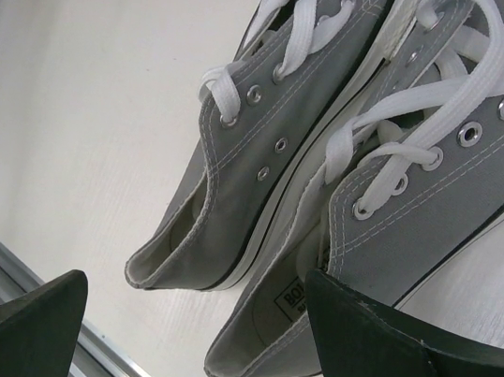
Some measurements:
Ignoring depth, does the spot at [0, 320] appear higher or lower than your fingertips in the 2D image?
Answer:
lower
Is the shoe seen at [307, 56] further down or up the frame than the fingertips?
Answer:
up
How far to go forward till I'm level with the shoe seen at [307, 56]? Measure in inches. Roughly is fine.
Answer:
4 inches
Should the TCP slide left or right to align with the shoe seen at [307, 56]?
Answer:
right
